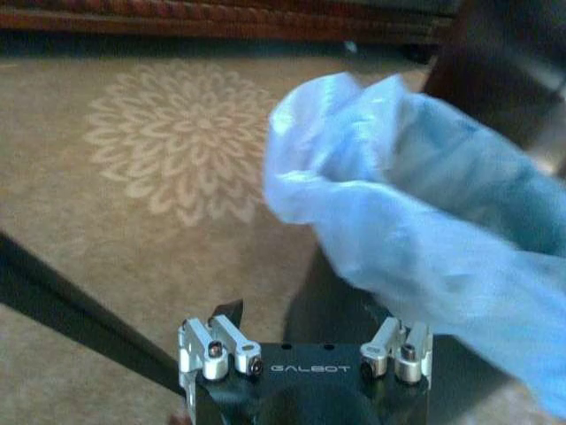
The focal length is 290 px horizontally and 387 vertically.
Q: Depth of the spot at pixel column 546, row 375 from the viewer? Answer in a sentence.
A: The camera sees the spot at pixel column 546, row 375 at a depth of 0.193 m.
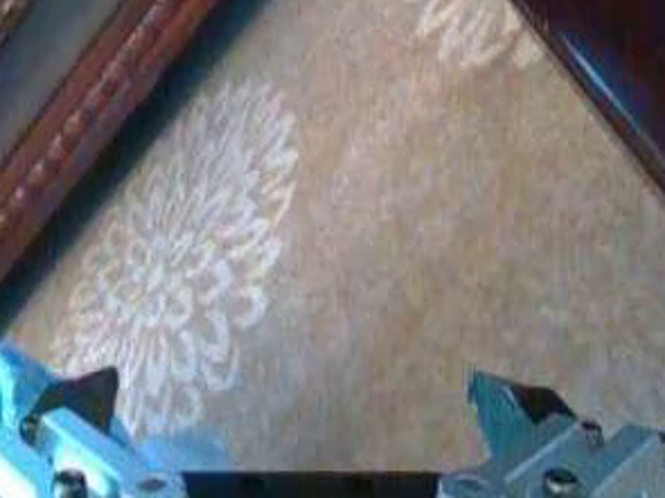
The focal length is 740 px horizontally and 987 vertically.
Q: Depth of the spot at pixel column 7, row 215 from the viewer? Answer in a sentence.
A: The camera sees the spot at pixel column 7, row 215 at a depth of 0.958 m.
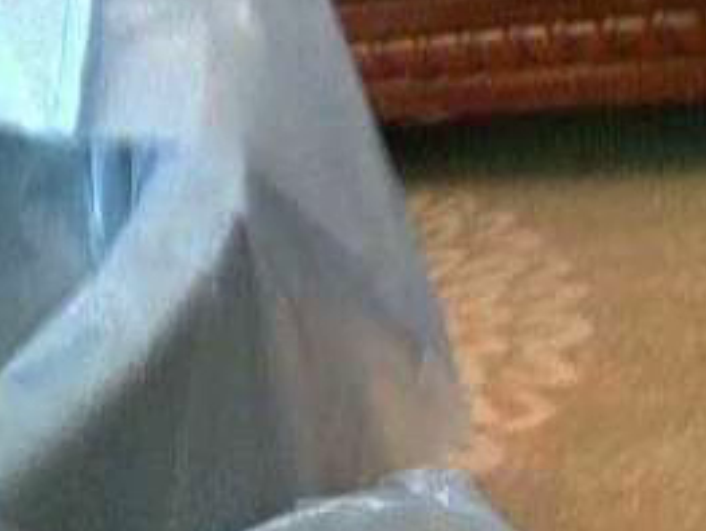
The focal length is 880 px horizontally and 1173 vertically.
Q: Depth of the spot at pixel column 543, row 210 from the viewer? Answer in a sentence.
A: The camera sees the spot at pixel column 543, row 210 at a depth of 0.791 m.
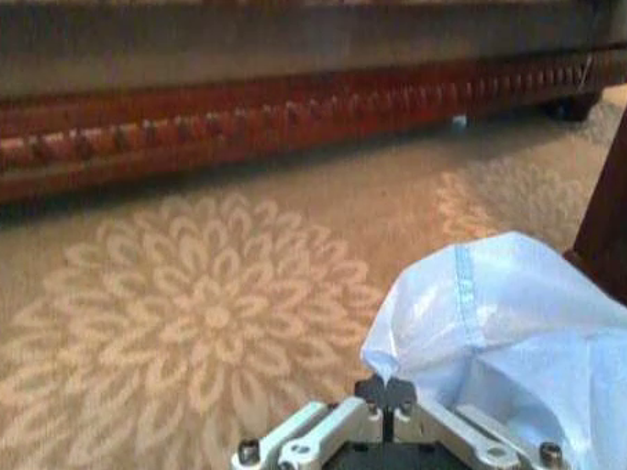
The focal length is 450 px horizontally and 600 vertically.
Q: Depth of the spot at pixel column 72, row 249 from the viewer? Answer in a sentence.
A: The camera sees the spot at pixel column 72, row 249 at a depth of 0.633 m.
